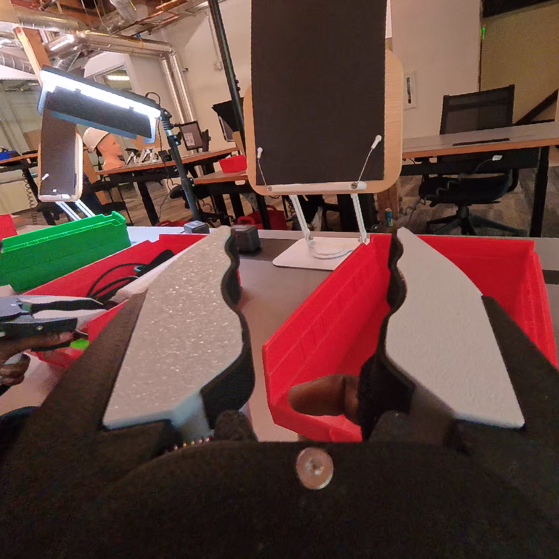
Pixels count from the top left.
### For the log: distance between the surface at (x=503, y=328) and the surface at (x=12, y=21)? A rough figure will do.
19 ft

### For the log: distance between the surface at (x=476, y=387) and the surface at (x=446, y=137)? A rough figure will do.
7 ft

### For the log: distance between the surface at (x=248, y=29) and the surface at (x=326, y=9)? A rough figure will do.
18 ft

